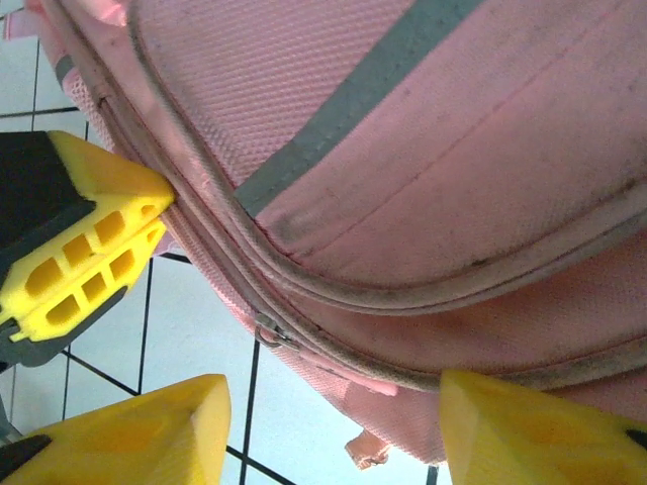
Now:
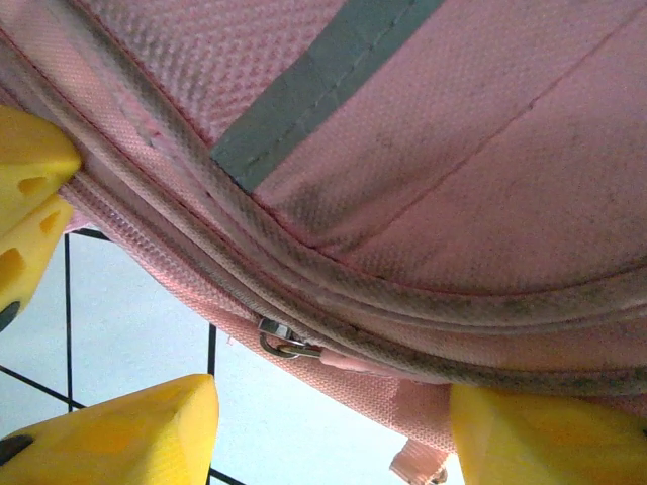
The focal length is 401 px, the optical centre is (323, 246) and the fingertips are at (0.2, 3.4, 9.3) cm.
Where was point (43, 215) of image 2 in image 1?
[150, 230]
